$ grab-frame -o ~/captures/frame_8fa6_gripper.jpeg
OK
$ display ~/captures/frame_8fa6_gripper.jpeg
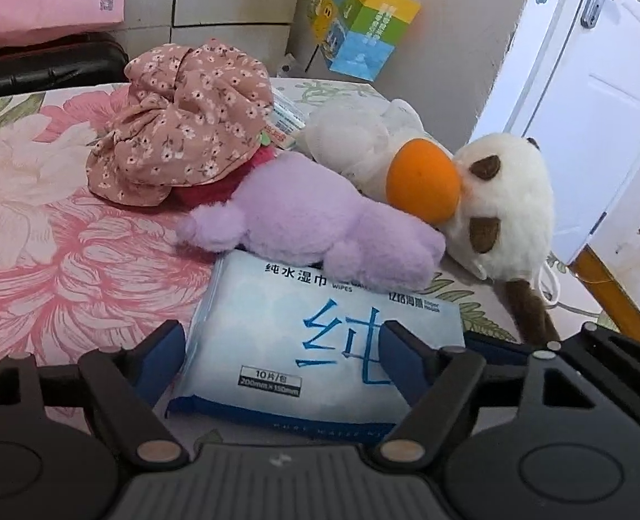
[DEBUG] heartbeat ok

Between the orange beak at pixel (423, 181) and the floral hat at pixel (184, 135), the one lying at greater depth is the orange beak.
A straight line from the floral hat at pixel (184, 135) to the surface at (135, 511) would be 158 millimetres long.
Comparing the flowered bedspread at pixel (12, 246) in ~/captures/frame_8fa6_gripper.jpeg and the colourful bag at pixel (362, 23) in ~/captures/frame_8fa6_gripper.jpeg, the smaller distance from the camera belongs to the flowered bedspread.
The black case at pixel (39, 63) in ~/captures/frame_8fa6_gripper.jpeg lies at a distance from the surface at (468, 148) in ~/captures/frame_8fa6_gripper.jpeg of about 727 millimetres.
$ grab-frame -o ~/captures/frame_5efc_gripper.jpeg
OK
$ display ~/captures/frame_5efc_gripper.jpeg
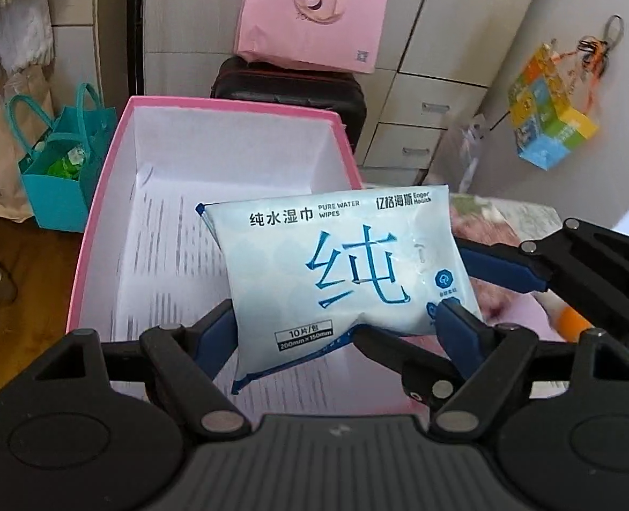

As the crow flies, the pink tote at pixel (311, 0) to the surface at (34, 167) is 750 millimetres.
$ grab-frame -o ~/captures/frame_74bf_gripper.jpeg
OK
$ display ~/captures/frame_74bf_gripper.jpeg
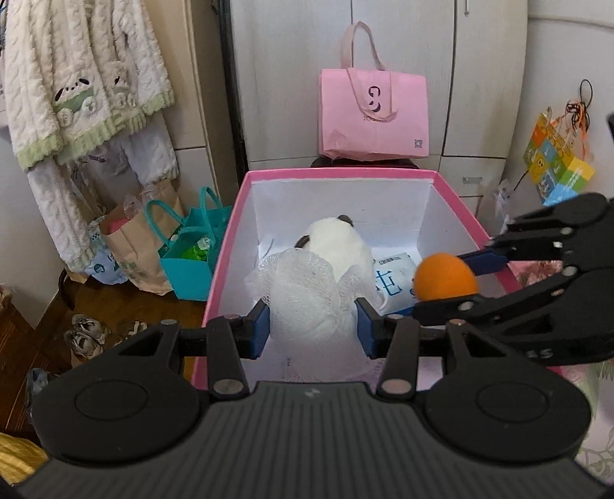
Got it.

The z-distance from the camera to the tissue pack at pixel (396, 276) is 287 millimetres.
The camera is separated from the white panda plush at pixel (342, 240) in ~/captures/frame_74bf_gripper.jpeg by 235 millimetres.
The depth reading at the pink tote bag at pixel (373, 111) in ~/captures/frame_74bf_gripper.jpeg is 742 millimetres.
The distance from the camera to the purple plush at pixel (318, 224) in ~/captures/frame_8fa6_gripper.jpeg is 180 millimetres.
